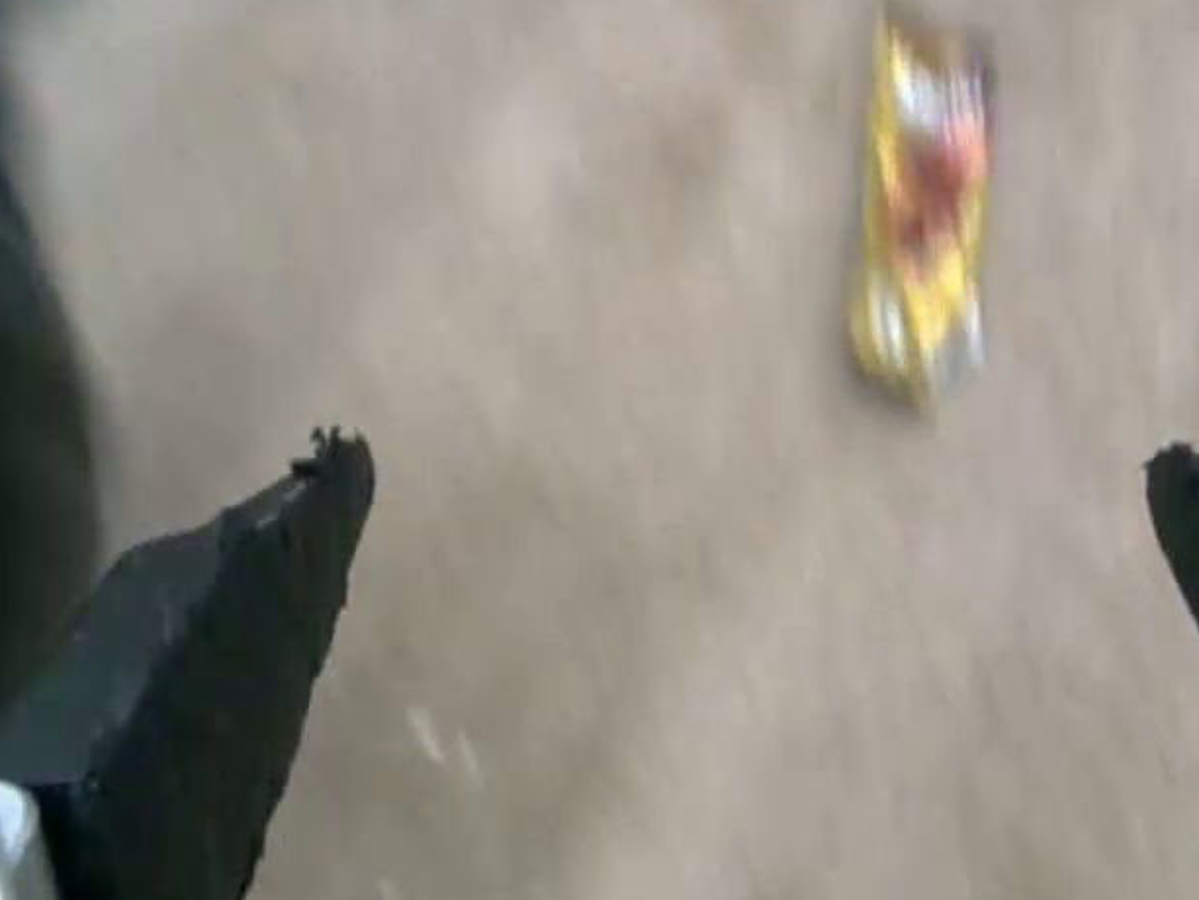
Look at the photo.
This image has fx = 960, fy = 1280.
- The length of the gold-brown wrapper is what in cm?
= 20.4
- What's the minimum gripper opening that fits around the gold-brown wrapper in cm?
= 6.8
